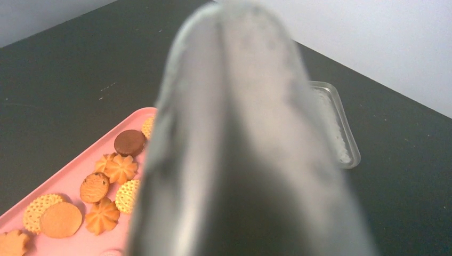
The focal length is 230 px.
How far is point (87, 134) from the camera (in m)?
0.370
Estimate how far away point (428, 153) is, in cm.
37.7
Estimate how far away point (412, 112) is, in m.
0.429
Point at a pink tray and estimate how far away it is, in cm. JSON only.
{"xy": [87, 245], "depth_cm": 27.9}
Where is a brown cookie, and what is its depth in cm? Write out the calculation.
Location: (95, 185)
Edges: (94, 173), (94, 202)
Size in pixels = 202 - 173 = 29 px
Real size ≈ 4.0 cm
Depth = focal length × real size / size in pixels = 230 × 4.0 / 29 = 31.7 cm
